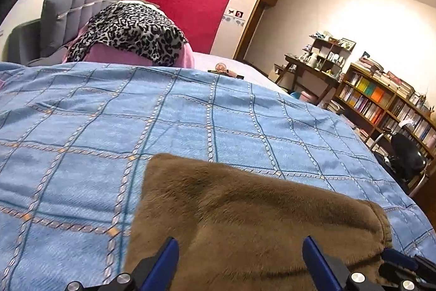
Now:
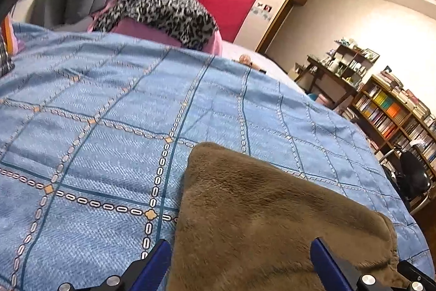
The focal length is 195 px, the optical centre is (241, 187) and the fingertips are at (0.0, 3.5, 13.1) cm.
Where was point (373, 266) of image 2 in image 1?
[364, 260]
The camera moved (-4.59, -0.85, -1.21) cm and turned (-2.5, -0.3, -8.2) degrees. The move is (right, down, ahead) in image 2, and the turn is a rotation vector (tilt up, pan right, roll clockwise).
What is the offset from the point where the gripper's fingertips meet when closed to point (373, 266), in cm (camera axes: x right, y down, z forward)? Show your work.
Same point in image 1: (364, 260)
Lens distortion: too large to triangulate
Depth ≈ 16.5 cm
Right of the camera ≈ 14.6 cm
Down from the camera ≈ 8.7 cm
From the fingertips = (right, down, depth) − fingertips = (14.6, 8.7, 16.5) − (0.0, 3.5, 13.1) = (14.6, 5.2, 3.4) cm
If I closed now, would that point be between the fingertips? no
